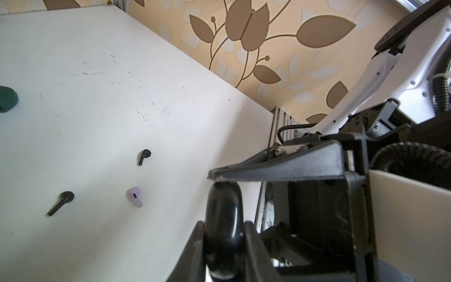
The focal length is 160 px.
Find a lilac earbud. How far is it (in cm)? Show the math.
Position in the image: (132, 192)
Edge pixels: (131, 188), (142, 205)
Size in the image = sqrt((142 - 131)**2 + (205 - 188)**2) = 20 px
True size ~ 3.3 cm
Distance = focal length * true size / size in the image = 160 * 3.3 / 20 = 26.4 cm
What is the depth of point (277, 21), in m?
0.506
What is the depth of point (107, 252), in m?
0.220
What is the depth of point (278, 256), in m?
0.128
